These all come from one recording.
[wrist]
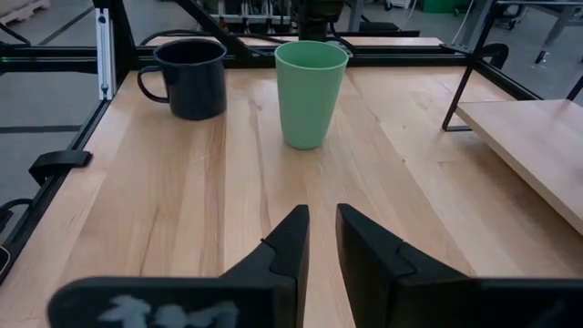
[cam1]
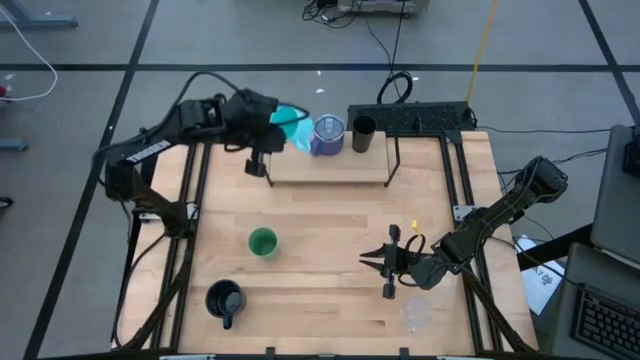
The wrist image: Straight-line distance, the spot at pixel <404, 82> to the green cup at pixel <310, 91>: 32.6 cm.
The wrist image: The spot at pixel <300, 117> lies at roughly 36.1 cm from the camera.
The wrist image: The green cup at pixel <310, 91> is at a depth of 33.1 cm.
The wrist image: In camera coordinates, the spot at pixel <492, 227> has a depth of 31.8 cm.
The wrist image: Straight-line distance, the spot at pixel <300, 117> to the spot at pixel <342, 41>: 35.4 cm.
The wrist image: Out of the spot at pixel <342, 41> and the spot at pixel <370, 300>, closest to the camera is the spot at pixel <370, 300>.
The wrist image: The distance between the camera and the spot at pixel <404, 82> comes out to 57.6 cm.
